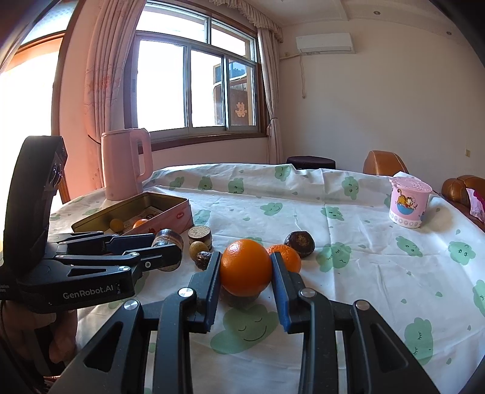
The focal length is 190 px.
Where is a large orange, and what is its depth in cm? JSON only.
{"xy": [246, 271], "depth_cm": 10.3}
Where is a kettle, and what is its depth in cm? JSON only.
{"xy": [123, 179], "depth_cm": 47.7}
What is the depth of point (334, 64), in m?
1.70
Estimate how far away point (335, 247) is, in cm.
23.6
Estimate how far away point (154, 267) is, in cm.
13.1
